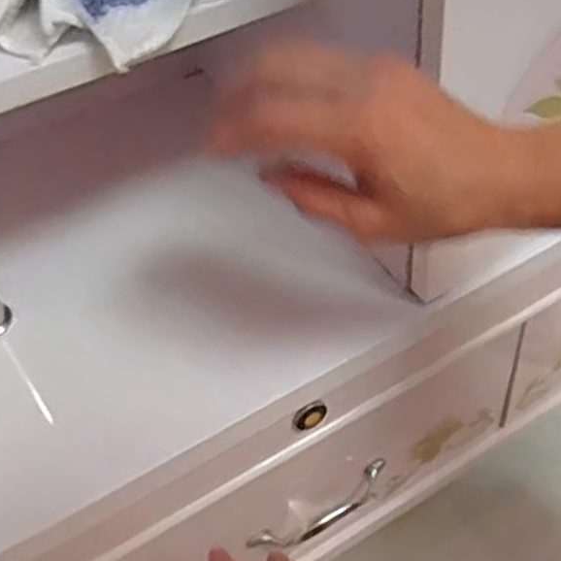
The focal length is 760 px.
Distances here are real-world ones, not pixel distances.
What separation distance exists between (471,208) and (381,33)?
234mm

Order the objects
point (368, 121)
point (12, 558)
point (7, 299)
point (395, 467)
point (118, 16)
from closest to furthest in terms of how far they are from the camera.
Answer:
point (368, 121)
point (118, 16)
point (12, 558)
point (7, 299)
point (395, 467)

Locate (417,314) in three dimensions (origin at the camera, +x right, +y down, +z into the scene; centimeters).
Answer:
(9.2, 2.3, 50.4)

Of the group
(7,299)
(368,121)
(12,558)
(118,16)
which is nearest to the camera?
(368,121)

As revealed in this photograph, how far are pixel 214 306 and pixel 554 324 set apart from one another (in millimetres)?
493

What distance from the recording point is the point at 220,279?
0.537 meters

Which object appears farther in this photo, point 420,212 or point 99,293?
point 99,293

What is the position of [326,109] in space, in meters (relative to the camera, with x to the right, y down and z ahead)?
(0.018, -0.065, 0.287)

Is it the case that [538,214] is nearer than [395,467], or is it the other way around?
[538,214]

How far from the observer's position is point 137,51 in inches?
14.23

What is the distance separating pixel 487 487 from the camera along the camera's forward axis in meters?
0.796

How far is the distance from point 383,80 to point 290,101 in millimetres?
38

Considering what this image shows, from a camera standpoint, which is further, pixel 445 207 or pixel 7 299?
pixel 7 299

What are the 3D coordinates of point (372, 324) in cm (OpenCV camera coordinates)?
(6.2, 3.0, 51.1)

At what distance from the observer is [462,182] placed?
0.296m

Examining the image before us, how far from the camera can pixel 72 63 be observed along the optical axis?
37.1 cm

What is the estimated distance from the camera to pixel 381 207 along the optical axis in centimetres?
30.3

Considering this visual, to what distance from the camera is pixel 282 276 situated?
528 millimetres

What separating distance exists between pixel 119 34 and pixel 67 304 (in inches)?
9.25

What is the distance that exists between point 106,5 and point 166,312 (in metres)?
0.237

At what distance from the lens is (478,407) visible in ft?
2.341

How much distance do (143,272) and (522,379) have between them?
1.733ft

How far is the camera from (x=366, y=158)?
11.38 inches
